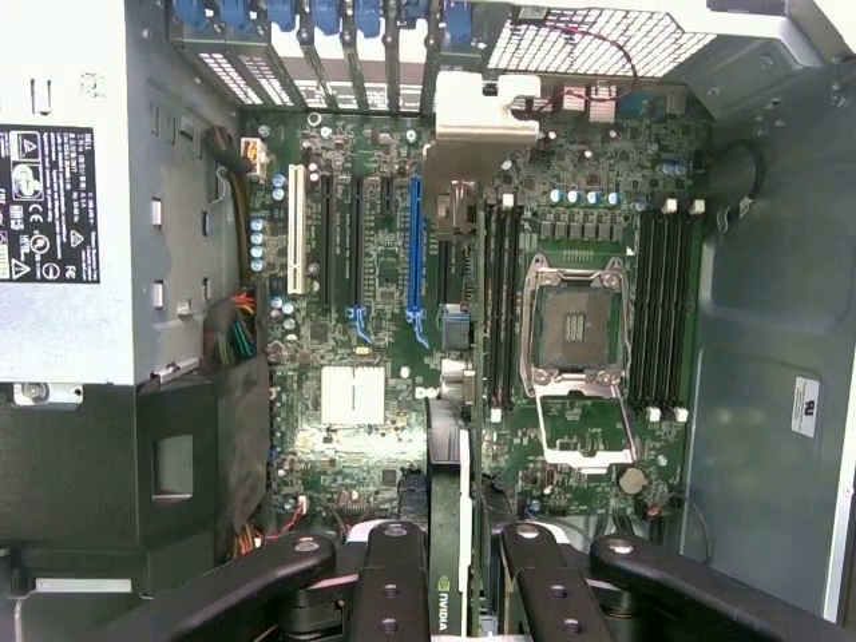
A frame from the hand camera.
Prompt: Give the true size of the CPU socket at (x=575, y=337) along its longest axis.
Response: 5.4 inches or so.

Prompt: What does the CPU socket at (x=575, y=337) measure across?
Response: About 3.1 inches, judging by the image.

Prompt: Camera distance of the motherboard at (x=372, y=331)?
Response: It's 14.8 inches away.

